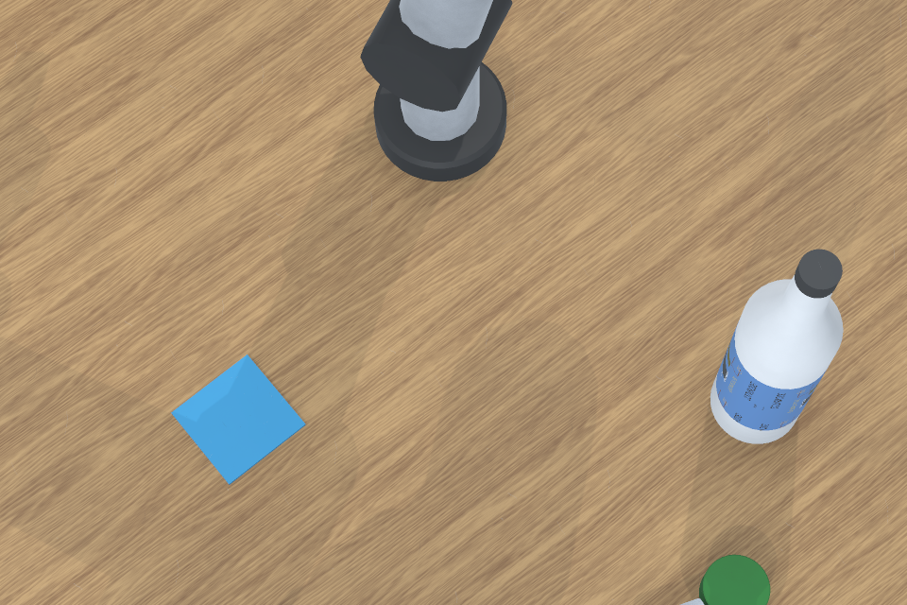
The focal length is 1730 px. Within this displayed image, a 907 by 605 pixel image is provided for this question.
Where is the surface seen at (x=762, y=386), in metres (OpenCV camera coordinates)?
(0.237, 0.064, 1.326)

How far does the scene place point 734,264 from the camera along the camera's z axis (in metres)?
1.517

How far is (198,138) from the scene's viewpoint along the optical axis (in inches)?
61.70

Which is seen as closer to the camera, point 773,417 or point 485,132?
point 773,417

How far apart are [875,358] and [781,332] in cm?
25.8

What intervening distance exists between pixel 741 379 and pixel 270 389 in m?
0.402

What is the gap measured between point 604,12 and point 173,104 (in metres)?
0.406

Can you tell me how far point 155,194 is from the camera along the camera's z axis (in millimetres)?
1548

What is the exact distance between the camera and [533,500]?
1.445 meters

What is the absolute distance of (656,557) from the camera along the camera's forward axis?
4.680 feet

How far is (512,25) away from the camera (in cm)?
160.4

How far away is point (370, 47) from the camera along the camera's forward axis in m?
1.379

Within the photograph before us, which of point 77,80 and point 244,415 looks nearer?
point 244,415

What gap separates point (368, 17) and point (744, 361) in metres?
0.521

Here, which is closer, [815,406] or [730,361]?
[730,361]

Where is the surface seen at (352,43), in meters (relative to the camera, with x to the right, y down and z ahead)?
(-0.093, -0.238, 1.599)

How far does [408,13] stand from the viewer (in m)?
1.346
